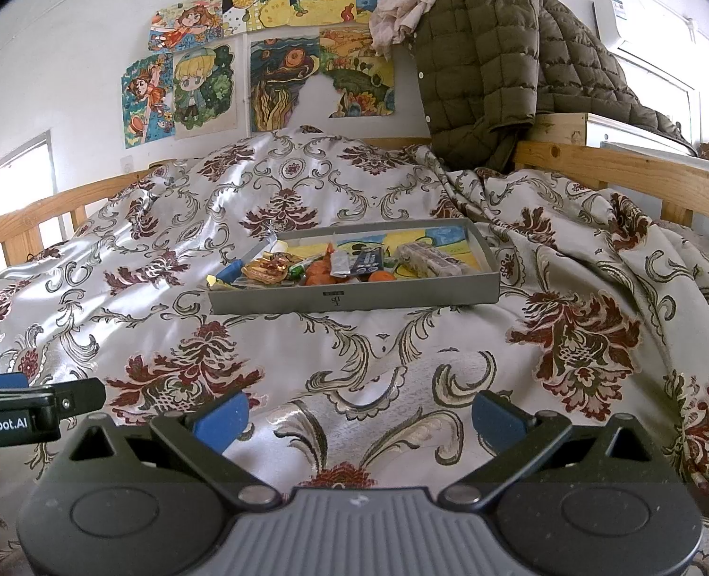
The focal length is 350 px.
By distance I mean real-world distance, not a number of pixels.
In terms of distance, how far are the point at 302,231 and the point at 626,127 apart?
26.90 inches

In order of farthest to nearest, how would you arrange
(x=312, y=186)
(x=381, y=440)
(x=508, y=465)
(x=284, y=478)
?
(x=312, y=186)
(x=381, y=440)
(x=284, y=478)
(x=508, y=465)

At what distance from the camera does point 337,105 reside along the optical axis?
44.78 inches

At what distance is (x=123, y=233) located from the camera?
1.868 feet

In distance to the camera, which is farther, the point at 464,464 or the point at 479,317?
the point at 479,317

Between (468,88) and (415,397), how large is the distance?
32.37 inches

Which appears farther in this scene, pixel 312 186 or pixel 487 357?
pixel 312 186

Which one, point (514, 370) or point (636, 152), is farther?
point (636, 152)

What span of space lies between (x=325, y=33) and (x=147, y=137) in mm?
785

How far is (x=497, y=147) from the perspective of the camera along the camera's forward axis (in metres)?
0.75

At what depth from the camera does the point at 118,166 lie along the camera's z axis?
1148 millimetres

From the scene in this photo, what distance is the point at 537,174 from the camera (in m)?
0.56

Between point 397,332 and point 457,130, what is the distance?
2.357 feet

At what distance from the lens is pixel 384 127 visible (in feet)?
3.85

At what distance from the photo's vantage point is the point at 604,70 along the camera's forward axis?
1.988 ft

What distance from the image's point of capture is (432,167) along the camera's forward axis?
2.843ft

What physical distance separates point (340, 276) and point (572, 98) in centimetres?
69.1

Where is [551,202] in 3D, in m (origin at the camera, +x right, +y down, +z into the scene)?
(0.317, -0.142, 0.490)

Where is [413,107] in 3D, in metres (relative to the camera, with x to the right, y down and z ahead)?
(0.209, -0.662, 1.147)

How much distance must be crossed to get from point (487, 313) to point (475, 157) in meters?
0.61

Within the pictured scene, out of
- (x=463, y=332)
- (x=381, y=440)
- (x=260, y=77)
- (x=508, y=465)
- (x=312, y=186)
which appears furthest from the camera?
(x=260, y=77)

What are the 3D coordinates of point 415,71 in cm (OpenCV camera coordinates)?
(21.7, -79.6, 108.9)

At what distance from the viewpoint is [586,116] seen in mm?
484
